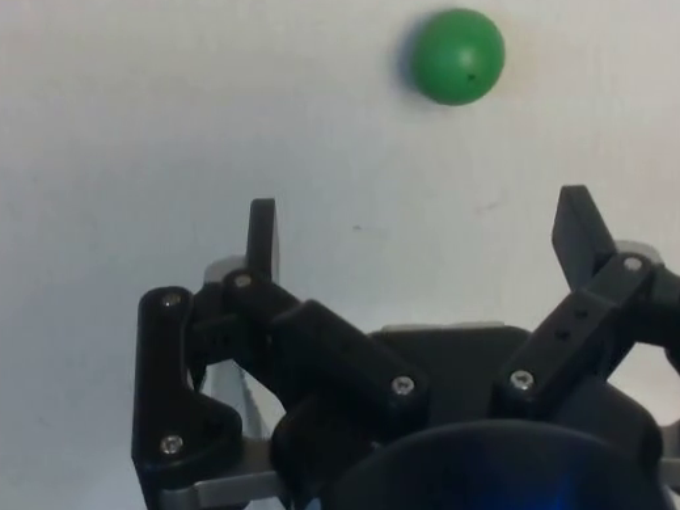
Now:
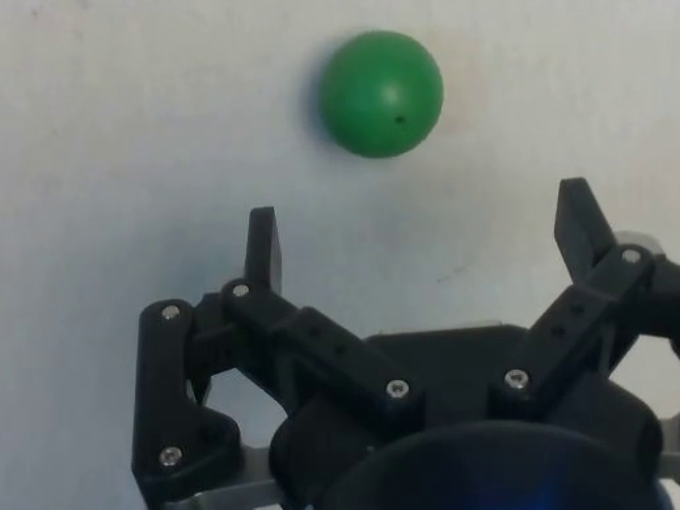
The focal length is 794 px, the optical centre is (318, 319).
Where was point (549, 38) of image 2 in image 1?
[591, 31]
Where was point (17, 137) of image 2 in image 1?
[178, 54]
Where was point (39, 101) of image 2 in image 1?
[200, 29]
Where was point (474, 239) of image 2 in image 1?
[510, 183]
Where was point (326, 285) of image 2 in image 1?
[389, 204]
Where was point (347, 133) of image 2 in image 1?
[429, 82]
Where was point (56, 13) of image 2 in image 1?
out of view
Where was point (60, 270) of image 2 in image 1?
[188, 164]
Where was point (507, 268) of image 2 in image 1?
[533, 210]
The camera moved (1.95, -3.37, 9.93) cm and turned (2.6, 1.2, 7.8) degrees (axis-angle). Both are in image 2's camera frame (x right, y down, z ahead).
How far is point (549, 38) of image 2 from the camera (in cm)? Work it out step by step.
Match in image 1: (591, 31)
Lens distortion: small
With the camera's turn undone = (591, 31) rotated by (-2.6, -1.2, -7.8) degrees = (530, 40)
Shift in x = 530 - 549 = -19 px
Pixels from centre = 530 - 318 = 212 px
Depth = (focal length * move right - pixels from centre * move ahead) / shift = (794 * 1.95 - 212 * 9.93) / (-19) = (1548.3 - 2105.16) / (-19) = -556.86 / (-19) = 29.3 cm
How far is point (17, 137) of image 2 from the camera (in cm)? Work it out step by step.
Match in image 1: (178, 54)
Lens distortion: small
With the camera's turn undone = (178, 54) rotated by (-2.6, -1.2, -7.8) degrees = (131, 115)
Shift in x = 131 - 17 = 114 px
Pixels from centre = 131 - 318 = -187 px
Depth = (focal length * move right - pixels from centre * move ahead) / shift = (794 * 1.95 - (-187) * 9.93) / 114 = (1548.3 - (-1856.91)) / 114 = 3405.21 / 114 = 29.9 cm
